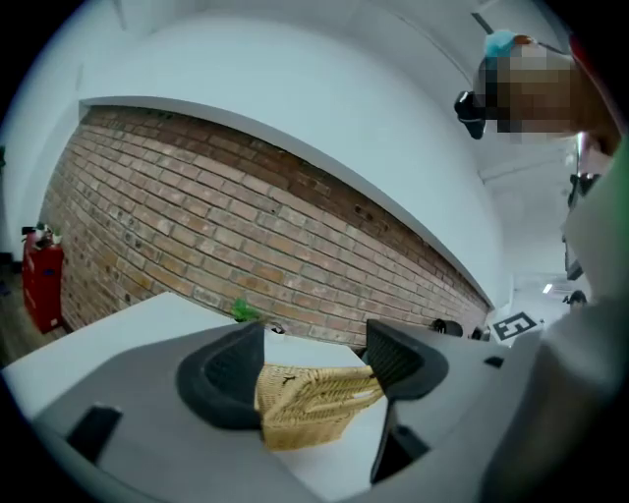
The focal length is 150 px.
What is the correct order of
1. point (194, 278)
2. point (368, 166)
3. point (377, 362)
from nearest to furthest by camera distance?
1. point (377, 362)
2. point (194, 278)
3. point (368, 166)

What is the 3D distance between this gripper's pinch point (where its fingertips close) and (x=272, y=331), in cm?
42.2

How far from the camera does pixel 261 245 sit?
1.740 ft

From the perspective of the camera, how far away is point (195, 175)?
1.479 feet

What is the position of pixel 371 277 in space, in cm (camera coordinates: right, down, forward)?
(27.1, 12.9, 67.5)

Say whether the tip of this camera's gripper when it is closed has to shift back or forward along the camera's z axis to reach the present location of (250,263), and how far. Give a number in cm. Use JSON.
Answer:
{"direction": "forward", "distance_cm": 40.5}

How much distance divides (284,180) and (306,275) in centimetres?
39.5

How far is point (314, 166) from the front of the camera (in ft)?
1.967

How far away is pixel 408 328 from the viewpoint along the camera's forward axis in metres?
0.064

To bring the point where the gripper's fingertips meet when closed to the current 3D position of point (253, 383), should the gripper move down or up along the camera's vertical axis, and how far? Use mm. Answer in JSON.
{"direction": "down", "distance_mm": 26}

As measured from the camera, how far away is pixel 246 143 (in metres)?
0.511

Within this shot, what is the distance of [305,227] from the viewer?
0.583m

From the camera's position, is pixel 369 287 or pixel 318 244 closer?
pixel 318 244

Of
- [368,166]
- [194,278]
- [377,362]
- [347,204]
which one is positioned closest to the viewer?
[377,362]

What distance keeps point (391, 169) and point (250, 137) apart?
631 millimetres

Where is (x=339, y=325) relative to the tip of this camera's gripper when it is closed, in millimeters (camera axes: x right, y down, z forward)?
(106, 283, 507)

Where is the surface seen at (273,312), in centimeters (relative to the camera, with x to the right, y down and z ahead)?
(-15.5, 23.9, 53.3)

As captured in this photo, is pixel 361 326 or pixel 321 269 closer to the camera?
pixel 321 269

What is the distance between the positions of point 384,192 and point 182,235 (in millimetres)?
797

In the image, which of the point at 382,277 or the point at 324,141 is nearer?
the point at 324,141

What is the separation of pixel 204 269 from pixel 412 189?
3.098 ft

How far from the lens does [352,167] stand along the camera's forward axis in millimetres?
497

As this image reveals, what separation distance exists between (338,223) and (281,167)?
0.337m

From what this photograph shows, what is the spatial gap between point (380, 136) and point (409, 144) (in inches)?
8.72

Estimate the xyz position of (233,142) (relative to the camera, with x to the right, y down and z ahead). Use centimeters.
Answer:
(-33.8, -45.2, 49.4)

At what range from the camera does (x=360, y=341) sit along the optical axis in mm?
650

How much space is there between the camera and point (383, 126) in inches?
22.38
